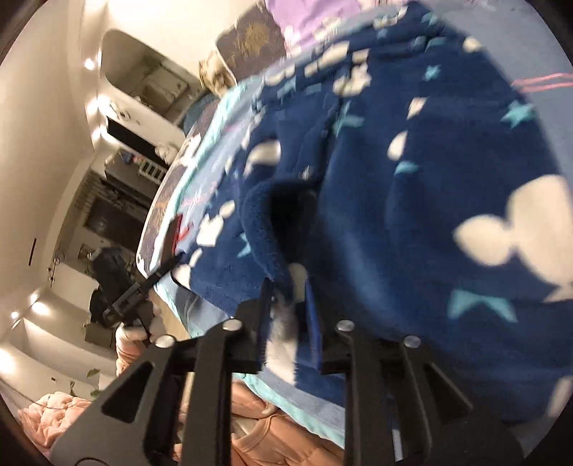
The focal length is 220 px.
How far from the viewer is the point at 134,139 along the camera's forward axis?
308.6 cm

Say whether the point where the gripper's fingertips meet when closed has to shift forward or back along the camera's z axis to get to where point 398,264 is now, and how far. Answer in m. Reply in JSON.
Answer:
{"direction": "back", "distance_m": 0.028}

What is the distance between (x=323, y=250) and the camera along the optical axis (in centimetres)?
13.4

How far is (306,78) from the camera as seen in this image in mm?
303

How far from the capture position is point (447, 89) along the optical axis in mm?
121

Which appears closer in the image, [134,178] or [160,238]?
[160,238]

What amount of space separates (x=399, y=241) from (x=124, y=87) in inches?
169.92

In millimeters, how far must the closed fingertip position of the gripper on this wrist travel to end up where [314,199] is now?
65

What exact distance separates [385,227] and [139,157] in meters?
4.872

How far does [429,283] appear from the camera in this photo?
8.7 cm

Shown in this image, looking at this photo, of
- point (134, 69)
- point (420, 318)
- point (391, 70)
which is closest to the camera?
point (420, 318)

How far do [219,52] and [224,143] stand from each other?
3.518 feet

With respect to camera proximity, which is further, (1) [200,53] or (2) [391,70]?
(1) [200,53]

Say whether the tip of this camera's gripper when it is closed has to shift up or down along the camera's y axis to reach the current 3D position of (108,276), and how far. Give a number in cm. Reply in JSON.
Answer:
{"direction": "down", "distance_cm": 3.6}

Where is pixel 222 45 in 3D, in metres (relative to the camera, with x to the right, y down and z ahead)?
(-0.445, -1.252, 1.090)

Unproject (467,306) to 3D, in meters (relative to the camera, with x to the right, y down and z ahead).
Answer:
(0.081, 0.036, 0.069)

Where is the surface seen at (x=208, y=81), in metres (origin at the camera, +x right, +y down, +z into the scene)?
(-0.589, -1.093, 1.315)

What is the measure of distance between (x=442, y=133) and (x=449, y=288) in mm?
102

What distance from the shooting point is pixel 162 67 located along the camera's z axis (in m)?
2.828

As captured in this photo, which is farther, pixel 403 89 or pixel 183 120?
pixel 183 120

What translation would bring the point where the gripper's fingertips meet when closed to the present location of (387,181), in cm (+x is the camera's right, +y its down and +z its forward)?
(6.5, -6.6, 0.2)

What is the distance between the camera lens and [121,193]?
406.8cm

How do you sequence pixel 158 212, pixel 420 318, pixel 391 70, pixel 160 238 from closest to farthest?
pixel 420 318 → pixel 391 70 → pixel 160 238 → pixel 158 212

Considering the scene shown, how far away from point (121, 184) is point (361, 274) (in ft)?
16.446

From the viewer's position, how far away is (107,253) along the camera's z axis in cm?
24.7

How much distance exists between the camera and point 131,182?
11.801 feet

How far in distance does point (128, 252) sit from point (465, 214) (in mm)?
5689
